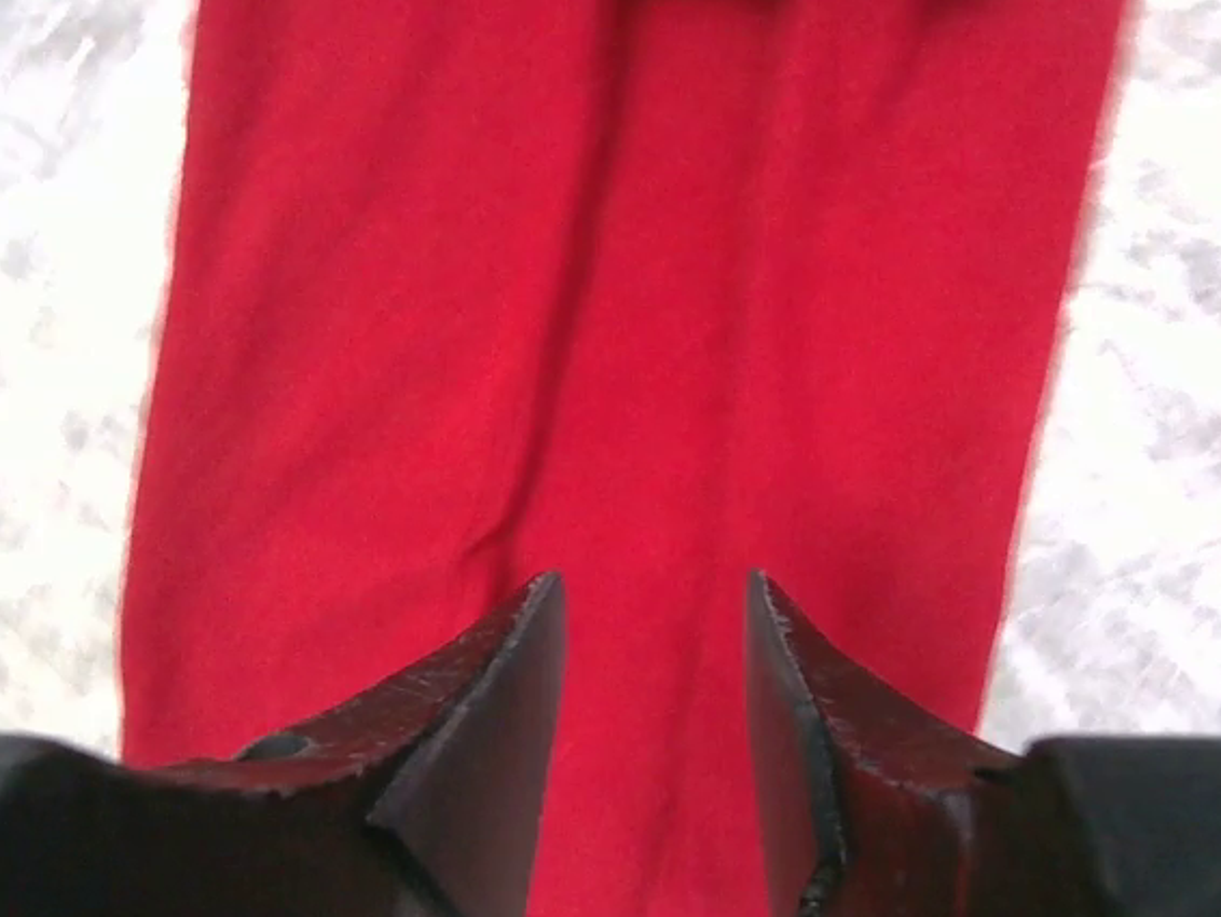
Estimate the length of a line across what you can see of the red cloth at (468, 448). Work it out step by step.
True span ≈ 26.5 cm
Edges: (152, 407), (1014, 519)
Apparent span = √((1014 − 152)² + (519 − 407)²) = 869 px
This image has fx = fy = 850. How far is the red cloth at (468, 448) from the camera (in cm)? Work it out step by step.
Depth = focal length × true span / apparent span = 850 × 26.5 / 869 = 25.9 cm
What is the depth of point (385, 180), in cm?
24.2
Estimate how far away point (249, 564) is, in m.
0.260
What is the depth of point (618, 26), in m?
0.233
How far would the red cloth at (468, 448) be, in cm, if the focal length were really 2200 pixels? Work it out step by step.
Depth = focal length × true span / apparent span = 2200 × 26.5 / 869 = 67.1 cm
